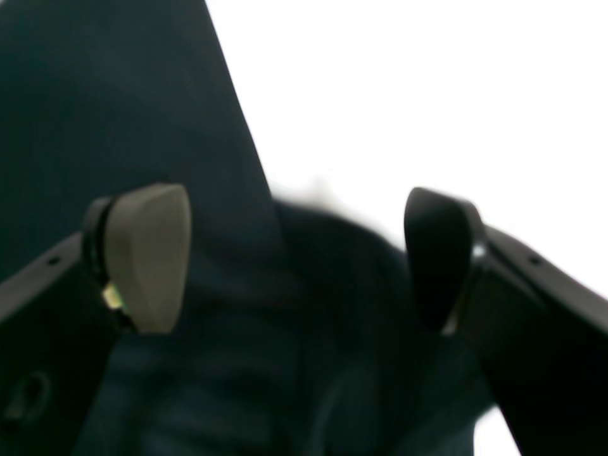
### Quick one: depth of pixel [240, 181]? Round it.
18cm

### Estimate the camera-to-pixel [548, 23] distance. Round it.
19cm

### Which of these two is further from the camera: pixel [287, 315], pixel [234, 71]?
pixel [234, 71]

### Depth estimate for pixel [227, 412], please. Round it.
15cm

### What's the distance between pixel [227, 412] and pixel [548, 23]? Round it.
25cm

